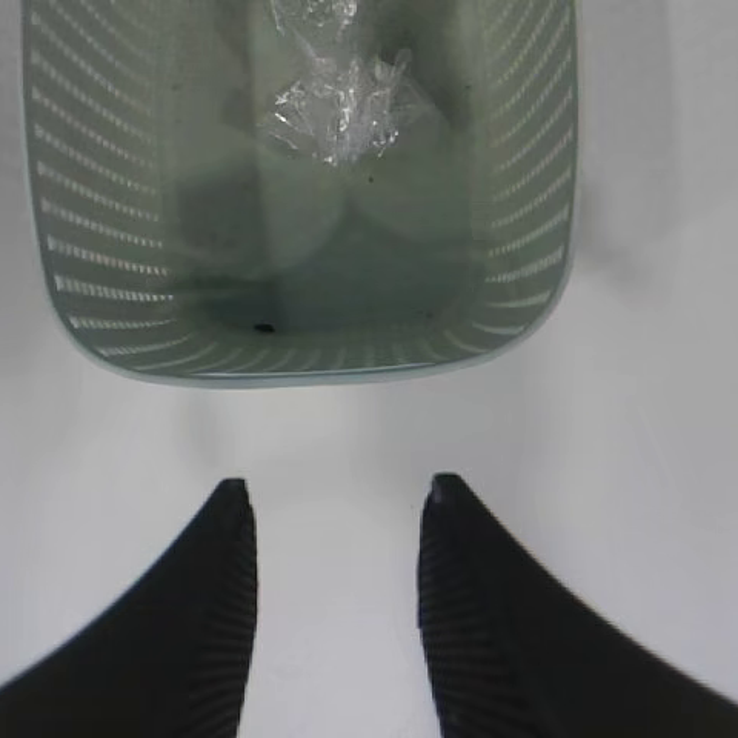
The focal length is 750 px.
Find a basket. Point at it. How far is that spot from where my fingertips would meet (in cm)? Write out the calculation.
Where the fingertips would meet: at (332, 499), depth ≈ 12.1 cm
Basket: at (308, 368), depth ≈ 21.6 cm
Ahead = object depth - fingertip depth = 21.6 - 12.1 = 9.5 cm
Right of the fingertips ≈ -0.8 cm
Down from the fingertips ≈ -1.8 cm
Distance = √(ahead² + right² + down²) = √(9.5² + (-0.8)² + (-1.8)²) = 9.7 cm
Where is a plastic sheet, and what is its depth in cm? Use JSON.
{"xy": [337, 100], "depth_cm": 26.4}
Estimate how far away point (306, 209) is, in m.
0.299
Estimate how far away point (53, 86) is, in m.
0.233
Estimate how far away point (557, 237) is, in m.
0.214
